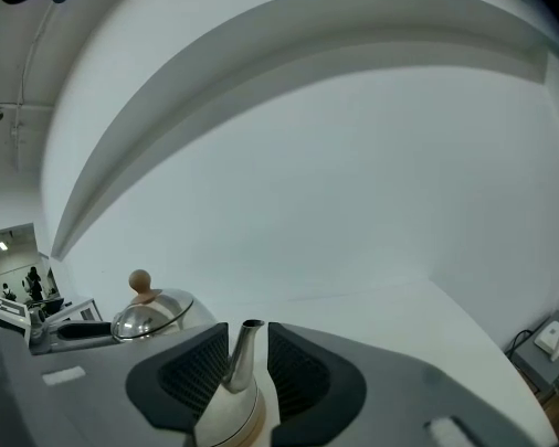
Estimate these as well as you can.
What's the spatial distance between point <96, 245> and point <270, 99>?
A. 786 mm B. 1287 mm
B.
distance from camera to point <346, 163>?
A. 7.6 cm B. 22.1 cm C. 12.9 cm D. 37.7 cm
D.
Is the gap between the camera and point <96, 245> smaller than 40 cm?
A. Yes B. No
B.
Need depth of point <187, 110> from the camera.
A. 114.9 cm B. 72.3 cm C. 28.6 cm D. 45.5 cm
D.
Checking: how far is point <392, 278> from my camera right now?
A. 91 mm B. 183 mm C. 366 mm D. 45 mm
C.
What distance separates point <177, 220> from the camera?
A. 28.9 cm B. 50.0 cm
B.
